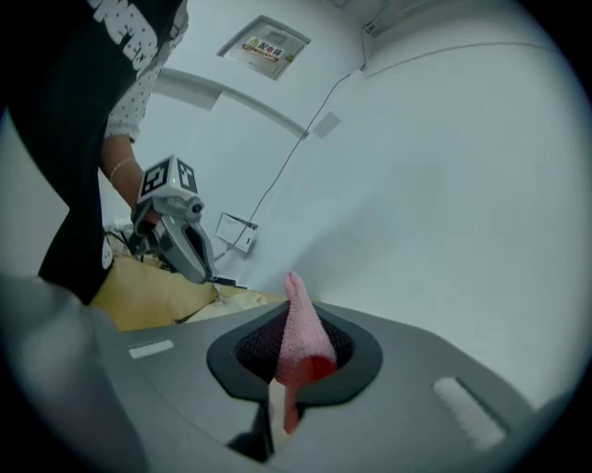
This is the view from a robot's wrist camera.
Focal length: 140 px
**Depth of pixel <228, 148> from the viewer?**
79.1cm

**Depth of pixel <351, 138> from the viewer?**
62.0cm

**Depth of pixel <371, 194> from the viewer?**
44.4cm

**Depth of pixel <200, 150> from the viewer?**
73.2cm

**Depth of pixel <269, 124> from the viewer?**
80.1cm

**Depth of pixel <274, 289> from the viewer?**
76.3cm

